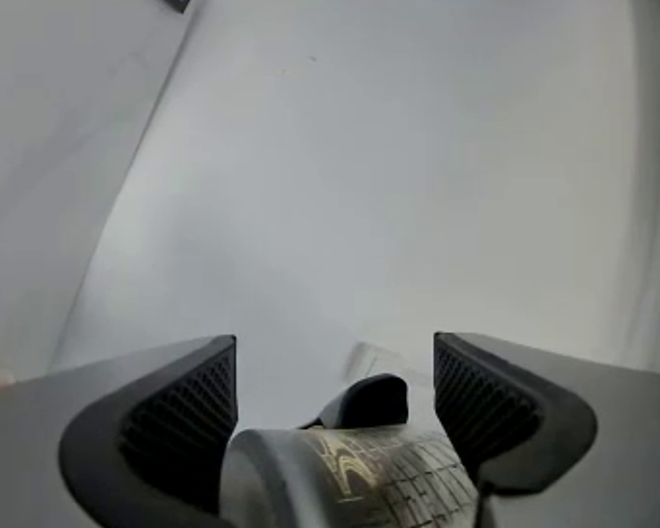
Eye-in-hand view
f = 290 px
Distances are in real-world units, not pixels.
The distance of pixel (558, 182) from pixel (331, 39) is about 644mm.
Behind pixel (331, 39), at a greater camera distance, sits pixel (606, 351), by 145mm.
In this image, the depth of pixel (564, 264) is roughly 604mm.
